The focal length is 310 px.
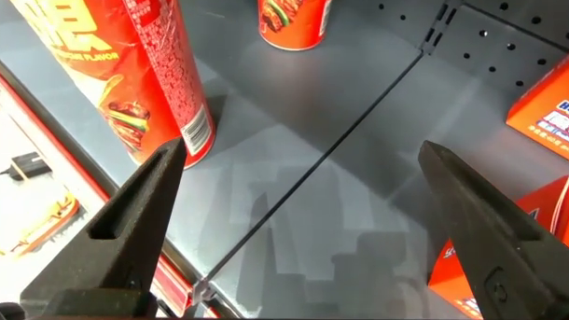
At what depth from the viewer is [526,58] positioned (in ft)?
0.850

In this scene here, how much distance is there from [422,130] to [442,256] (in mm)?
114

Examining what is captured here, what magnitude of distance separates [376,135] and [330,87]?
65 mm

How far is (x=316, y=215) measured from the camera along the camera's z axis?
0.228 m

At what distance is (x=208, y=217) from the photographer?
219mm

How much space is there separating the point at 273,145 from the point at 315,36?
12.3 centimetres

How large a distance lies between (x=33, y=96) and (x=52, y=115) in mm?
31

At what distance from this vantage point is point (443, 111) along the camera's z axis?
288 millimetres

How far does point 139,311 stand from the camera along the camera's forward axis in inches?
2.41

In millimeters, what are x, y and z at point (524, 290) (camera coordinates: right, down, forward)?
(56, 31, 71)

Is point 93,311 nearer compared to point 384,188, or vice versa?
point 93,311

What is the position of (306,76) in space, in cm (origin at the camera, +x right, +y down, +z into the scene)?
(2.1, -8.1, 29.7)

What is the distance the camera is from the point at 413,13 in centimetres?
29.5

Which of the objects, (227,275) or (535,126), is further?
(535,126)

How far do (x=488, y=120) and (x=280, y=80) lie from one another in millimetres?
199

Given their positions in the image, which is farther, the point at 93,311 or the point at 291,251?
the point at 291,251

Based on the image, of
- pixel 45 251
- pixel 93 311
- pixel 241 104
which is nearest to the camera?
pixel 93 311

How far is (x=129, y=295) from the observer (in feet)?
0.202

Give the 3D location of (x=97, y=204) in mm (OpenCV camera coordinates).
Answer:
(-140, 33, 225)

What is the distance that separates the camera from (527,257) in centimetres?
7.3

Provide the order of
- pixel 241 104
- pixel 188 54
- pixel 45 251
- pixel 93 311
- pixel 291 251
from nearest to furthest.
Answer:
pixel 93 311 < pixel 188 54 < pixel 291 251 < pixel 241 104 < pixel 45 251

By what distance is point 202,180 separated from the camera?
0.233 meters

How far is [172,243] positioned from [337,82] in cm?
20.5
